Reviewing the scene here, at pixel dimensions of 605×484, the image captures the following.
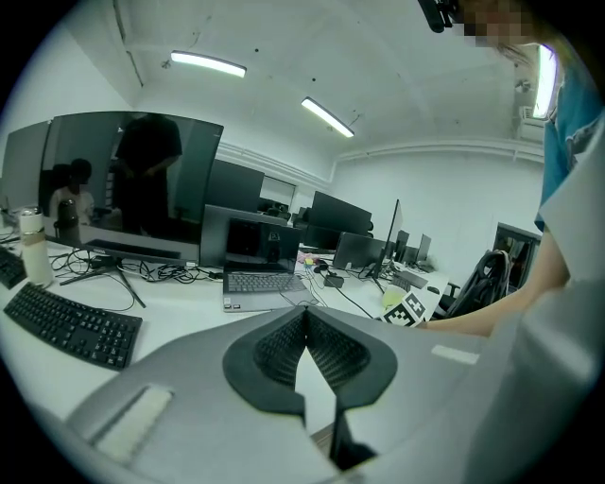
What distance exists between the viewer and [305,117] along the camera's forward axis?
8.485ft

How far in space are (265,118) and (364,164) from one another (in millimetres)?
2497

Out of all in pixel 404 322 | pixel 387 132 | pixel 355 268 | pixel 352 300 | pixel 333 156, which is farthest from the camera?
pixel 333 156

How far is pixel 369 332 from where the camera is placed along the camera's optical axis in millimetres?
61

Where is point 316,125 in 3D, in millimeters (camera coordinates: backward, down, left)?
(-2781, -2635, -284)

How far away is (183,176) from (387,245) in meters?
0.720

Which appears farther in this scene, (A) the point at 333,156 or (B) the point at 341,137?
(A) the point at 333,156

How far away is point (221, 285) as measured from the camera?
1.430 ft

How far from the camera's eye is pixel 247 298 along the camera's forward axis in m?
0.401

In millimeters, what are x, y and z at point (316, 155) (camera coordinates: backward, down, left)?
(-3366, -2157, -317)

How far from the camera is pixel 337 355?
0.216 ft

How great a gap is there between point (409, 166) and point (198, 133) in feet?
10.669

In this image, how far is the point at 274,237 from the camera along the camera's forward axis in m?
0.580

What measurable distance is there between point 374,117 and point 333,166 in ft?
5.536

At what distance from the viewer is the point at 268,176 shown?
331.9 cm

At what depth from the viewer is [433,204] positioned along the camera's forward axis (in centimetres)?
190.2

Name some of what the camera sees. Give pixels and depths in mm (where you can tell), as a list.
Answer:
- forearm (473, 321)
- white desk (188, 307): 290 mm

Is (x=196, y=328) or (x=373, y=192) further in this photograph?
(x=373, y=192)
